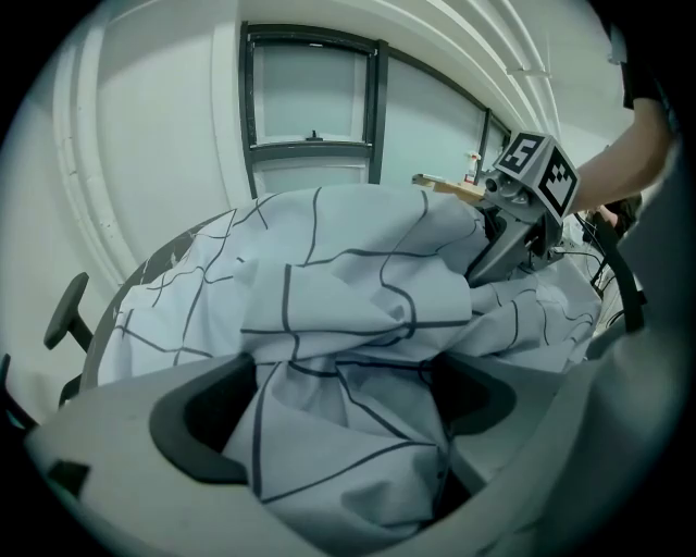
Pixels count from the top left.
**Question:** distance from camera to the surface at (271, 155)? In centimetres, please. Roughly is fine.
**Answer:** ~83 centimetres.

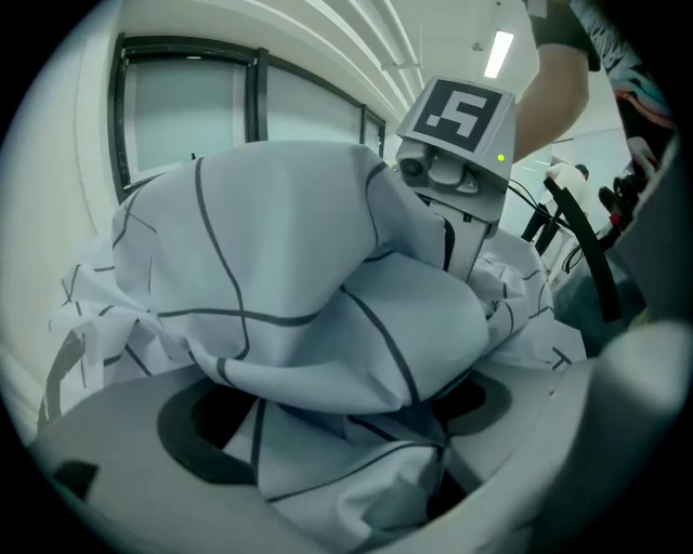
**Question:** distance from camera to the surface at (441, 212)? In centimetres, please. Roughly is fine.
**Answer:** ~12 centimetres.

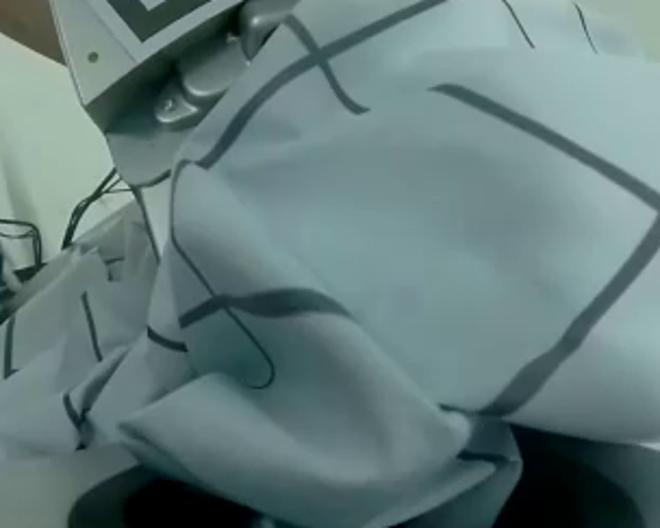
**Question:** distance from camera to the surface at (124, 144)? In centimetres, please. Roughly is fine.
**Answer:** ~11 centimetres.

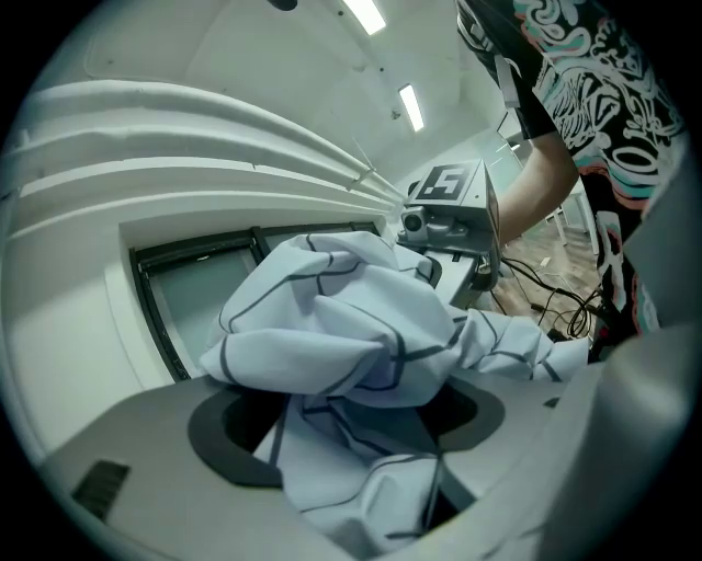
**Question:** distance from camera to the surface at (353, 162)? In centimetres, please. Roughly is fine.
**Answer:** ~139 centimetres.

